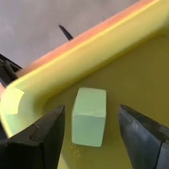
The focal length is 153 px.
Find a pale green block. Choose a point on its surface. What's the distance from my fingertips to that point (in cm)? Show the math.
Where the fingertips would meet: at (93, 112), depth ≈ 11.0 cm
Pale green block: at (88, 116), depth ≈ 11.5 cm
Ahead = object depth − fingertip depth = 11.5 − 11.0 = 0.5 cm
Right of the fingertips ≈ -0.3 cm
Down from the fingertips ≈ 0.4 cm
Distance = √(ahead² + right² + down²) = √(0.5² + (-0.3)² + 0.4²) = 0.7 cm
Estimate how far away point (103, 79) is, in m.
0.165
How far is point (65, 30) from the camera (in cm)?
114.9
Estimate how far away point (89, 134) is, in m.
0.121
